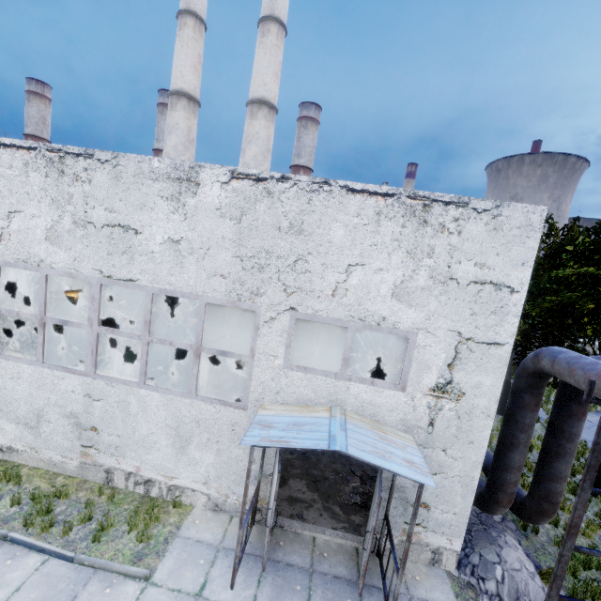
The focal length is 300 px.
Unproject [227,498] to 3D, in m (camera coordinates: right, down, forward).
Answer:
(-1.75, 4.75, 7.22)

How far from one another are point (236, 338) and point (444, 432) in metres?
17.0

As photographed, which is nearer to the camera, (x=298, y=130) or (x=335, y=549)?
(x=335, y=549)

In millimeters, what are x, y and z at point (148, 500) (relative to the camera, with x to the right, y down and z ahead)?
(-3691, 4879, 7312)

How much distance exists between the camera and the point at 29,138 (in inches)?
3147

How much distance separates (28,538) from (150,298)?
5184 mm

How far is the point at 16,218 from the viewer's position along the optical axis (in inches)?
278

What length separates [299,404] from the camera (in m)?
6.73

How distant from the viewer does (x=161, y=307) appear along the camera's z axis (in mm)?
13906

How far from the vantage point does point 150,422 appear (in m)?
7.24

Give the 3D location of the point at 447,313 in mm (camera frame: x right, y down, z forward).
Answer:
(2996, 258, 6125)

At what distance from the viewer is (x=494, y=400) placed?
621 cm

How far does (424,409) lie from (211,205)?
20.7 feet

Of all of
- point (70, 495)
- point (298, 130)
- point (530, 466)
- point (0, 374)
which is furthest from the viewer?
point (298, 130)

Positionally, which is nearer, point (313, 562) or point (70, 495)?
point (313, 562)

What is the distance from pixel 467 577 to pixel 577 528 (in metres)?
2.90

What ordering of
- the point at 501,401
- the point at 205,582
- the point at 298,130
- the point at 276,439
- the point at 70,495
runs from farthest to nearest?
the point at 298,130 → the point at 501,401 → the point at 70,495 → the point at 205,582 → the point at 276,439

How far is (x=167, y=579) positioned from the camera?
18.6 feet

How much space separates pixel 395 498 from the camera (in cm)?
670

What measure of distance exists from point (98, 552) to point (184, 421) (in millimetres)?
2749

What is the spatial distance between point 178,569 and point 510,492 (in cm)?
725

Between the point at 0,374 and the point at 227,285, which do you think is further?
the point at 0,374

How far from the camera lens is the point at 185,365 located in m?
15.1
